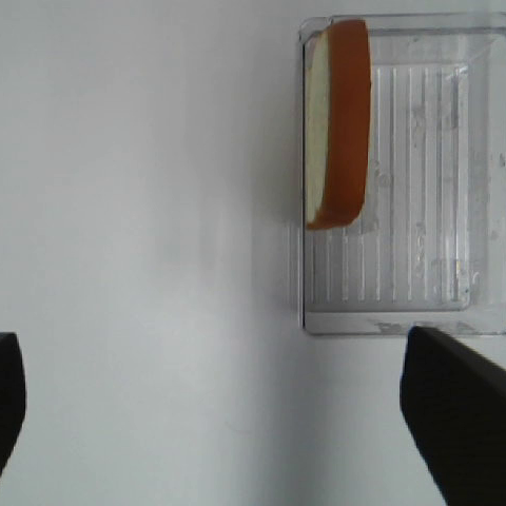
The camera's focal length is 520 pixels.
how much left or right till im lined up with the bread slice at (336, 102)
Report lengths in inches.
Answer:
2.4 inches to the right.
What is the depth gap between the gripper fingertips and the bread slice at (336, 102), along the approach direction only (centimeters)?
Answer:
14.9 centimeters.
